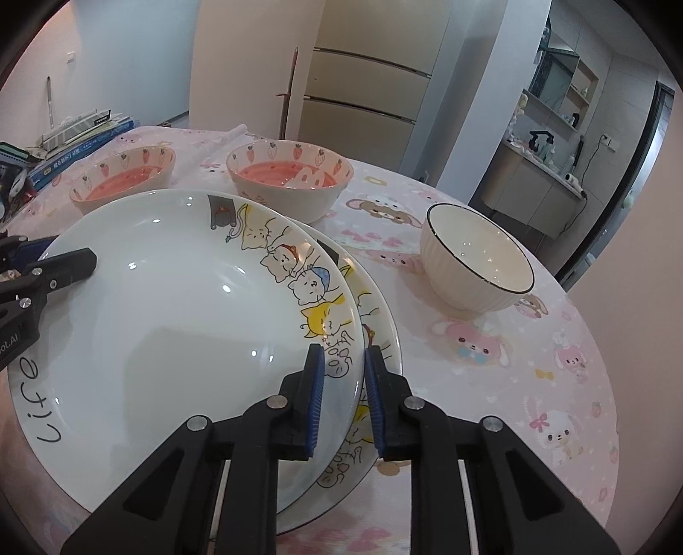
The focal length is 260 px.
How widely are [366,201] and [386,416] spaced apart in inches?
11.45

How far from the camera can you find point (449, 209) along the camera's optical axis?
23.4 centimetres

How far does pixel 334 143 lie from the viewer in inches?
43.60

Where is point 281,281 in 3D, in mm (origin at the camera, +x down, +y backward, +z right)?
(-2, -167, -38)

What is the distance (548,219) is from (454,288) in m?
1.80

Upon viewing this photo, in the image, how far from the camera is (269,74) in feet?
3.81

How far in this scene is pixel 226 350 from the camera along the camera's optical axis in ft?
0.47

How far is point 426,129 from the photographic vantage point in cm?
144.7

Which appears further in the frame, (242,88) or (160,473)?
(242,88)

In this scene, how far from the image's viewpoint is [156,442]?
93mm

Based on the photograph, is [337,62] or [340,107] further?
[340,107]

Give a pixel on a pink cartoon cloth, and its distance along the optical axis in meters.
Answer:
(512, 363), 0.197 meters

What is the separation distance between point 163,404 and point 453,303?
0.22m

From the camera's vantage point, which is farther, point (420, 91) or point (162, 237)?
point (420, 91)

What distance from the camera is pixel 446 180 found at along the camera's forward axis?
4.160ft

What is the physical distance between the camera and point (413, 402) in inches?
2.90

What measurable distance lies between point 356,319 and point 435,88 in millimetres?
1762

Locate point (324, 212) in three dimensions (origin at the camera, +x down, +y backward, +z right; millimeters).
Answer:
(-68, -240, -15)
